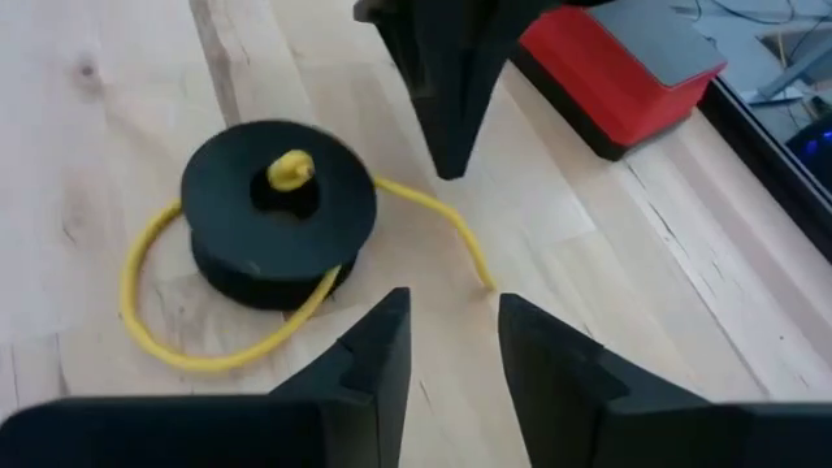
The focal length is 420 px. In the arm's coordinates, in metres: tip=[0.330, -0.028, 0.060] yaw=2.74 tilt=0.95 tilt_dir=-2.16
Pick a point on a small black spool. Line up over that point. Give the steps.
Small black spool: pixel (273, 235)
Where the gripper would land: (401, 375)
Offset right in the image ~ -0.054 m
Offset up in the image ~ 0.035 m
Image right, in the arm's axes = (cos(yaw), sin(yaw)) = (cos(2.74), sin(2.74)) = (-0.920, 0.391)
Image up, in the arm's axes = (-sin(yaw), cos(yaw)) = (-0.391, -0.920)
Move = offset right * image right + offset up * image up = -0.054 * (-0.920, 0.391) + 0.035 * (-0.391, -0.920) = (0.036, -0.053) m
Goal = tip + move = (0.330, -0.028) + (0.036, -0.053) = (0.366, -0.081) m
Length of the move = sqrt(0.036**2 + (-0.053)**2) = 0.064 m
Lined up already (within 0.02 m)? 0.064 >= 0.02, so no
